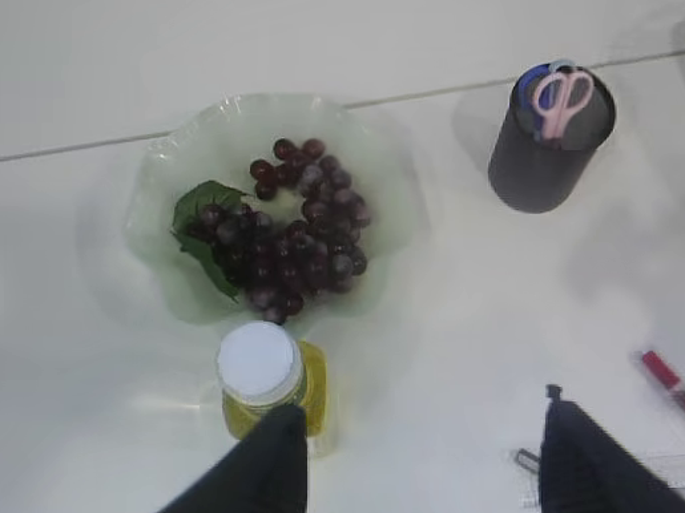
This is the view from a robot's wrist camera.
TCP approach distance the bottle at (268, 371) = 7 inches
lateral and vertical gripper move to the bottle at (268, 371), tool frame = 3 inches to the left, 3 inches down
